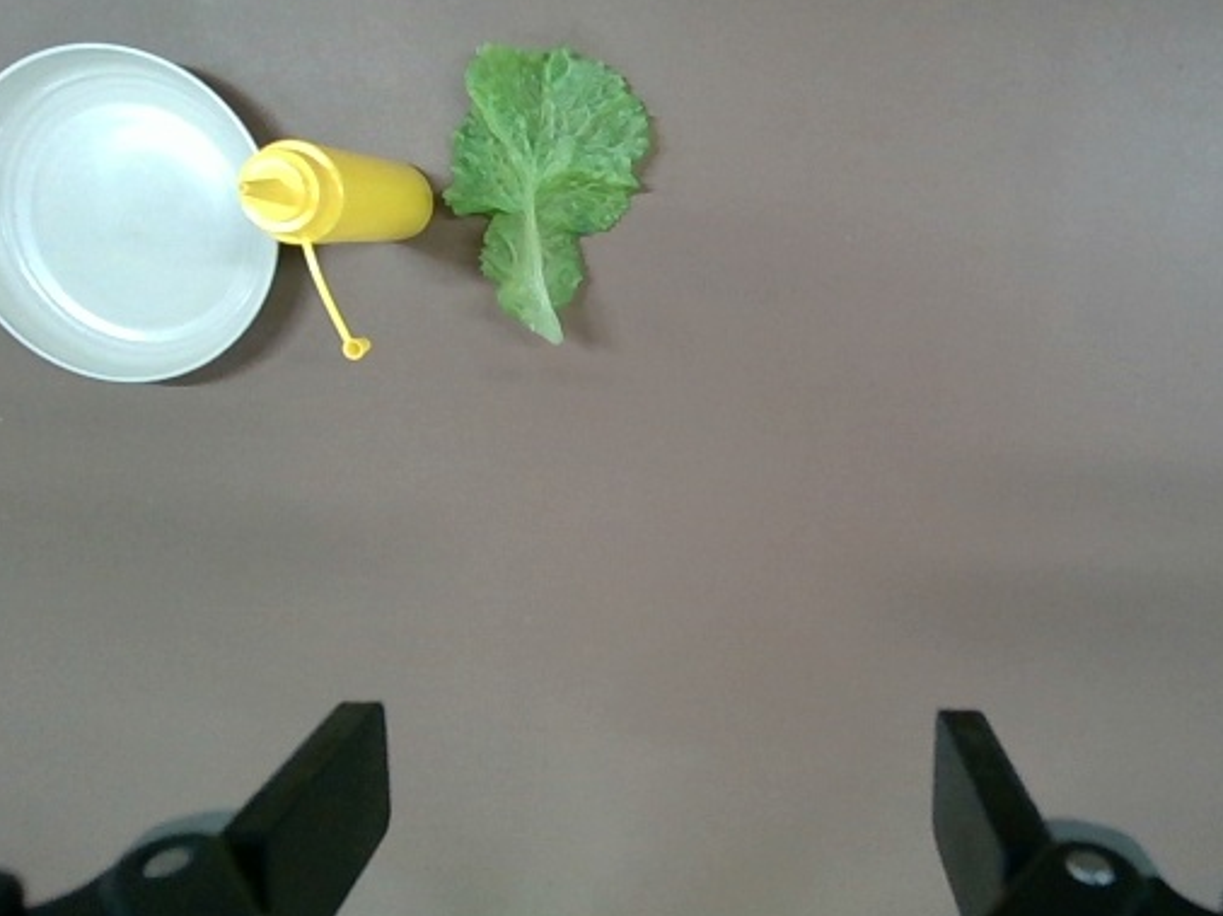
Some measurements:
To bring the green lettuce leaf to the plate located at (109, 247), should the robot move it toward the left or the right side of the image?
Left.
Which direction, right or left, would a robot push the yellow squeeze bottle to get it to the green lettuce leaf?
Right.
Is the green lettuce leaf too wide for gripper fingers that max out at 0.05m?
Yes.
